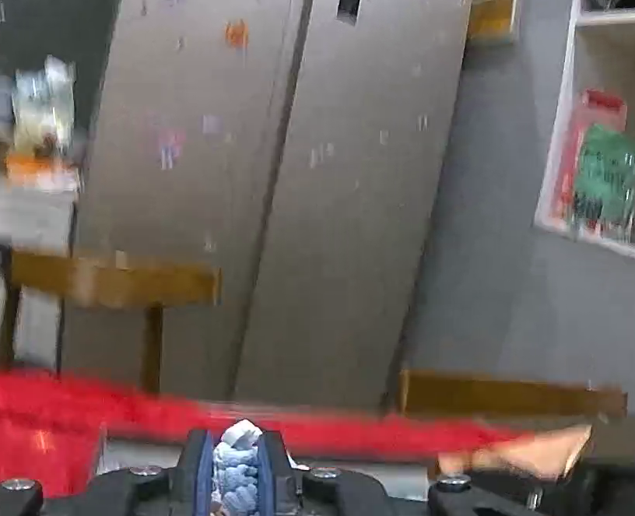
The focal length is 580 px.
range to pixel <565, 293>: 4.1 feet
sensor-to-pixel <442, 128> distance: 5.2 feet
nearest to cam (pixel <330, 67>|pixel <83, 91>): Pixel <330, 67>
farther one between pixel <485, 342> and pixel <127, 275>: Pixel <485, 342>
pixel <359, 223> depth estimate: 5.1 feet
